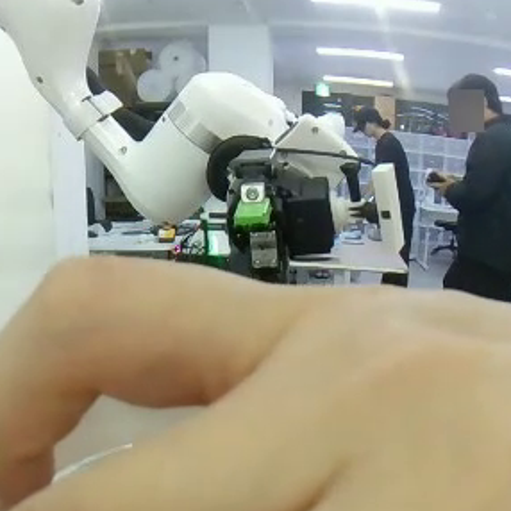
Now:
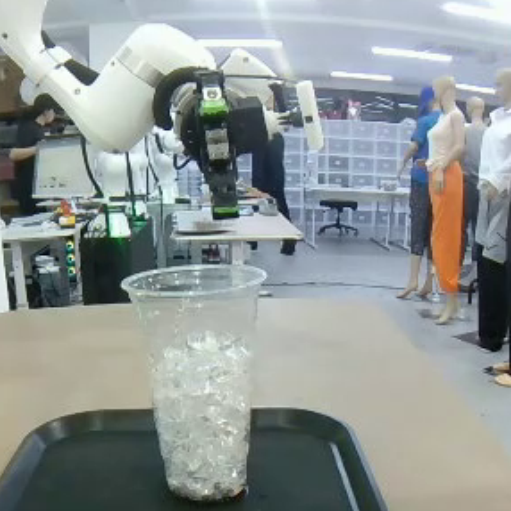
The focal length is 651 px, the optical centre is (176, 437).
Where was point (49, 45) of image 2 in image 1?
[95, 91]
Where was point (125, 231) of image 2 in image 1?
[224, 249]
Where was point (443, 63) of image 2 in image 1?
out of view
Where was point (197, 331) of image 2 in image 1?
out of view
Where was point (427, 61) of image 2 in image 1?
out of view
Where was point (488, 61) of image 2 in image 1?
out of view
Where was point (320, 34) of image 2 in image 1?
[442, 50]
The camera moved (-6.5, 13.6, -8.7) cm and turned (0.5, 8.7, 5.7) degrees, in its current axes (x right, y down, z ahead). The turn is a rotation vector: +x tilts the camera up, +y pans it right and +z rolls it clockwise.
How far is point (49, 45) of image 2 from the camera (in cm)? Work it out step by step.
In image 1: (95, 91)
Lens distortion: too large to triangulate
Depth ≈ 71.1 cm
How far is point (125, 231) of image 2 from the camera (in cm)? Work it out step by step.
In image 1: (224, 249)
Lens distortion: too large to triangulate
Depth ≈ 280.6 cm
